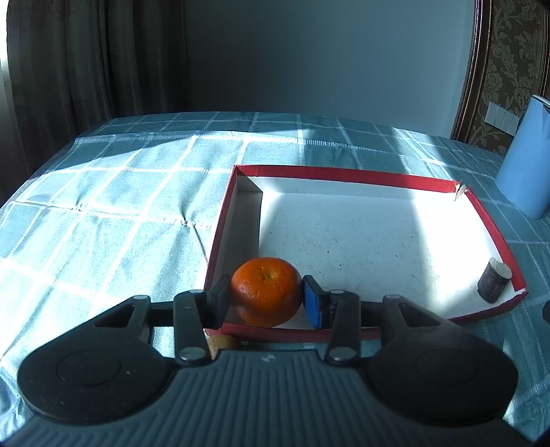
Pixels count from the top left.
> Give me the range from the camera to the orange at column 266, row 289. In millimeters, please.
about 128 mm
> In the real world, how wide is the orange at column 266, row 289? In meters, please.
about 0.036 m
